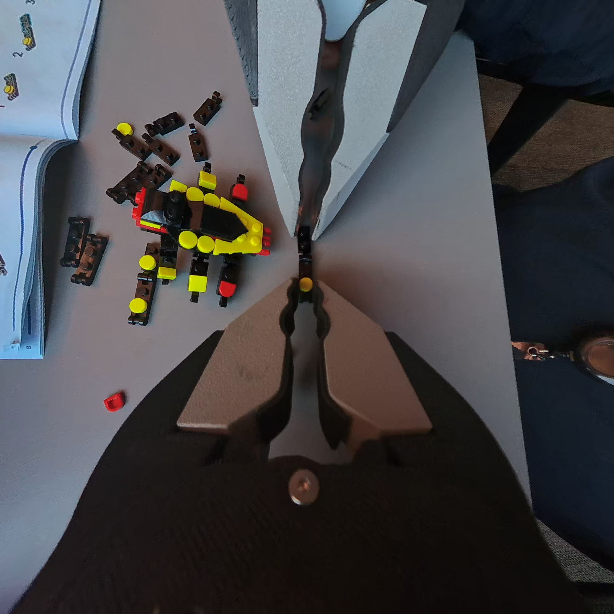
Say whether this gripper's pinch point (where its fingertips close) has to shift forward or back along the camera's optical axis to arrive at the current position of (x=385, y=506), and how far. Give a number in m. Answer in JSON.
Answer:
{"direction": "back", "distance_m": 0.105}

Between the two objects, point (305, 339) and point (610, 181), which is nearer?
point (305, 339)

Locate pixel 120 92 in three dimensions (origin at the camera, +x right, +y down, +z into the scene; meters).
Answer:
(-0.118, -0.136, 0.163)

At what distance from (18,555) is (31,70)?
262 millimetres

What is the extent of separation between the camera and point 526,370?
0.187m

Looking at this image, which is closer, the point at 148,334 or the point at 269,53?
the point at 269,53

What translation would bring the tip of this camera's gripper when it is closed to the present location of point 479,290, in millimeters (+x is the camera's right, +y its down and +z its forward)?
(111, 4, 13)

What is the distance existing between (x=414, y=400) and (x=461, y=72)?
248mm

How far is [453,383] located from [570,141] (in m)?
1.496

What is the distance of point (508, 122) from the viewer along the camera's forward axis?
1.184 feet

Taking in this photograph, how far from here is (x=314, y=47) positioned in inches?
4.00

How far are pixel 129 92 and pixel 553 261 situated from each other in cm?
30.9

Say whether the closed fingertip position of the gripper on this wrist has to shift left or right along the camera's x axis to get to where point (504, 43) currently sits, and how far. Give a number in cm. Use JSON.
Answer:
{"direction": "right", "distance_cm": 15.2}

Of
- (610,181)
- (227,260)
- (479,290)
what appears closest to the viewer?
(227,260)

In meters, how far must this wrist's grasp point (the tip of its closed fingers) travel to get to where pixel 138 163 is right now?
0.121

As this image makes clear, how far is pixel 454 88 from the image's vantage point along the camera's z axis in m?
0.188

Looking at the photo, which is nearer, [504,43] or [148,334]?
[148,334]

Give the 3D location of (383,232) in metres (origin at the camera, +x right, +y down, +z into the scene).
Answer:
(0.049, -0.048, 0.166)

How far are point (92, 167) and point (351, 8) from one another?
16.0cm

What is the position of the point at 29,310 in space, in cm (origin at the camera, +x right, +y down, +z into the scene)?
(-14.4, 0.2, 13.3)

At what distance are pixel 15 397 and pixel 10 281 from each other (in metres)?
0.059

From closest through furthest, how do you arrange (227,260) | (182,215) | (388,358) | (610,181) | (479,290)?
(388,358)
(182,215)
(227,260)
(479,290)
(610,181)

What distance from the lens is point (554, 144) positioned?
3.376 ft

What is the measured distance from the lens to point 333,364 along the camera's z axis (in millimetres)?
82

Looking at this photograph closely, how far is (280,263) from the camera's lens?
6.14 inches

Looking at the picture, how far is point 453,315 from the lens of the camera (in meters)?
0.161

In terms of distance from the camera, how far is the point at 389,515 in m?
0.046
